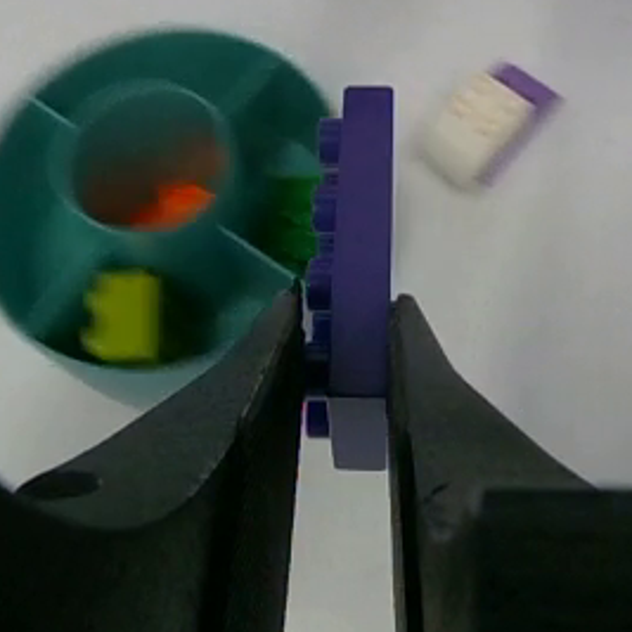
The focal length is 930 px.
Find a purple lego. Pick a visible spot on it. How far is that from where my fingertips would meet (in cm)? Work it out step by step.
Where the fingertips would meet: at (345, 310), depth ≈ 14.9 cm
Purple lego: at (351, 204), depth ≈ 16.0 cm
Forward = object depth - fingertip depth = 16.0 - 14.9 = 1.1 cm
Right of the fingertips ≈ 0.1 cm
Down from the fingertips ≈ -1.7 cm
Total distance = sqrt(forward^2 + right^2 + down^2) = sqrt(1.1^2 + 0.1^2 + (-1.7)^2) = 2.0 cm
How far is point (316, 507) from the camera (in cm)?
39.3
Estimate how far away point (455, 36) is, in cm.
49.6
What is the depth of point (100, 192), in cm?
36.8
